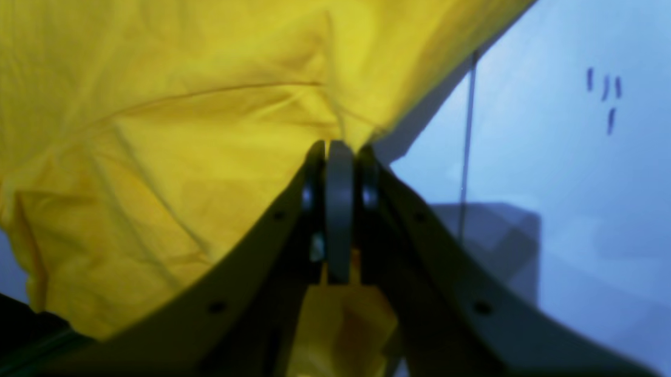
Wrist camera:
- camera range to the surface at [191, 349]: 4.8 centimeters
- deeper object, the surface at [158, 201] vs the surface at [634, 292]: the surface at [158, 201]
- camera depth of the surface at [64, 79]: 16.9 centimeters
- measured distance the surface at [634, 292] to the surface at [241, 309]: 11.5 centimeters
